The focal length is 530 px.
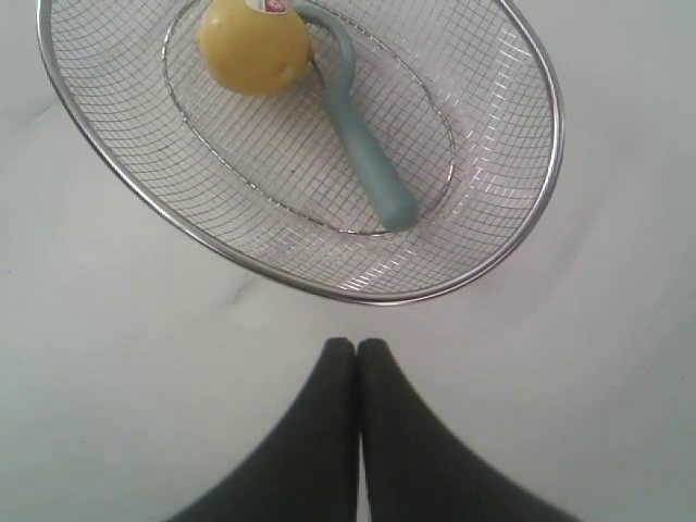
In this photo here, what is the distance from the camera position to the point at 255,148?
0.354 meters

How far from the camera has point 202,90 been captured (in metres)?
0.362

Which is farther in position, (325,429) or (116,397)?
(116,397)

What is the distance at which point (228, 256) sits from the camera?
10.81 inches

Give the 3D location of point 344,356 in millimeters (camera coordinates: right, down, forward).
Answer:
(0, 23, 107)

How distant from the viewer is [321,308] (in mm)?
333

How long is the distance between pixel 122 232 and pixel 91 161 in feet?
0.176

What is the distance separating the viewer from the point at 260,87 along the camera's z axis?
307 mm

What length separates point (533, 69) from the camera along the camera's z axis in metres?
0.293

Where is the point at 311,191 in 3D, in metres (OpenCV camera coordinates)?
(-0.023, -0.031, 0.347)

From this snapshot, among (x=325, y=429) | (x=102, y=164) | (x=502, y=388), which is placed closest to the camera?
(x=325, y=429)

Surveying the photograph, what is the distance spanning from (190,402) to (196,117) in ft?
0.601

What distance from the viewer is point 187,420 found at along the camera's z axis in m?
0.324

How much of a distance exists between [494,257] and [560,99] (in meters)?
0.090

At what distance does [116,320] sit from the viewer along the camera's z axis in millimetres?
338

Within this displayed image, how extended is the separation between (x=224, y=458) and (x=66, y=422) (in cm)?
9.9

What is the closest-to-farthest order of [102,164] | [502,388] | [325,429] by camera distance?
1. [325,429]
2. [502,388]
3. [102,164]

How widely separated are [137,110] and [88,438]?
210mm

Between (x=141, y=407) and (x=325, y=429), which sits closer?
(x=325, y=429)

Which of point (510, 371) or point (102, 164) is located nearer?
point (510, 371)

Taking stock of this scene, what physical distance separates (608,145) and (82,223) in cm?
34.1

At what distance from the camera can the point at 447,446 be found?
7.6 centimetres

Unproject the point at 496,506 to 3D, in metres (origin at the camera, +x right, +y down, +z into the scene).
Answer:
(0.017, 0.030, 0.060)
